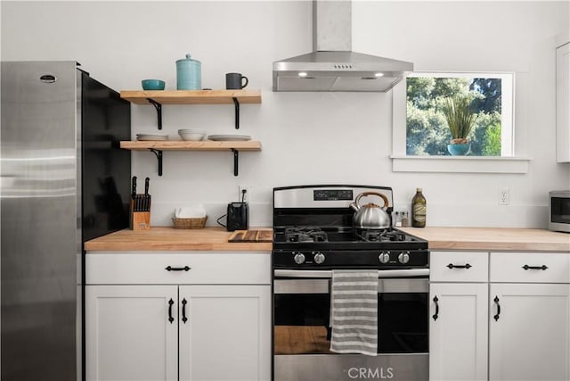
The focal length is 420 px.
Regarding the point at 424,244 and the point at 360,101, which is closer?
the point at 424,244

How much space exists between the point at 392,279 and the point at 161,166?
65.8 inches

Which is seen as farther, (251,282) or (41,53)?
(41,53)

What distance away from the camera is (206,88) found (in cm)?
282

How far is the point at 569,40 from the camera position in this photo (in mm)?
2695

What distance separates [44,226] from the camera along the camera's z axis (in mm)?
2059

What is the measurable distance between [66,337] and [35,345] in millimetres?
156

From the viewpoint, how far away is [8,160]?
204 cm

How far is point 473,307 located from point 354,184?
1.06 metres

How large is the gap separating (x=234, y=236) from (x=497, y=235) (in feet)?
5.03

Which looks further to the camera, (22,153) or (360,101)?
(360,101)

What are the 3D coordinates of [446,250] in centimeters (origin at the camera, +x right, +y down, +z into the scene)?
(84, 31, 217)

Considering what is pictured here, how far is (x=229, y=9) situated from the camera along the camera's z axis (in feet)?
9.26

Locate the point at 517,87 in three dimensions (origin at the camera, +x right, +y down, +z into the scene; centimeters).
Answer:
(159, -70, 285)

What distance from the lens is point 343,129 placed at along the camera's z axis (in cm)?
285

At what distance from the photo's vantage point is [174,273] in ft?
7.04

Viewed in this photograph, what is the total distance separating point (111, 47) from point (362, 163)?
1876 millimetres

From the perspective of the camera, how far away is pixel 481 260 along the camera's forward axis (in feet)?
7.11

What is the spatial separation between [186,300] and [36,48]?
80.5 inches

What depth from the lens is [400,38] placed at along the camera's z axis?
9.34ft

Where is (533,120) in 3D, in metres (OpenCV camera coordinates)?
(1.71, -0.48, 2.85)
